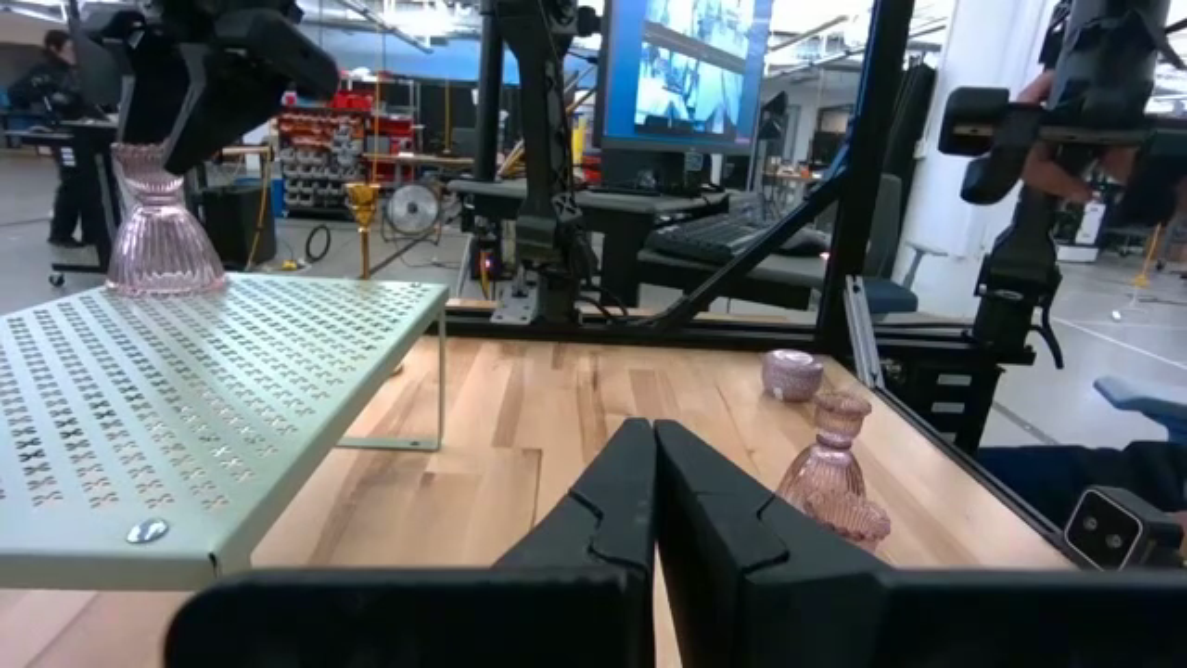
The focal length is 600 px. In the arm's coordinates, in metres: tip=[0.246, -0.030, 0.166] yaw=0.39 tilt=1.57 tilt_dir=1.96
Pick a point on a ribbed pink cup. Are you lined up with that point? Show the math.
Ribbed pink cup: at (167, 262)
Going straight down, the gripper lands: below the image
Offset right in the image ≈ -0.255 m
Offset up in the image ≈ 0.238 m
Image right, in the arm's axes = (cos(yaw), sin(yaw)) = (cos(0.39), sin(0.39)) = (0.925, 0.380)
Image up, in the arm's axes = (-sin(yaw), cos(yaw)) = (-0.380, 0.925)
Move = offset right · image right + offset up · image up = -0.255 · (0.925, 0.380) + 0.238 · (-0.380, 0.925) = (-0.326, 0.123) m
New position = tip + move = (0.246, -0.030) + (-0.326, 0.123) = (-0.080, 0.093) m
Distance to move = √((-0.326)² + 0.123²) = 0.348 m
Lined up (within 0.02 m)? 0.348 ≥ 0.02, so no
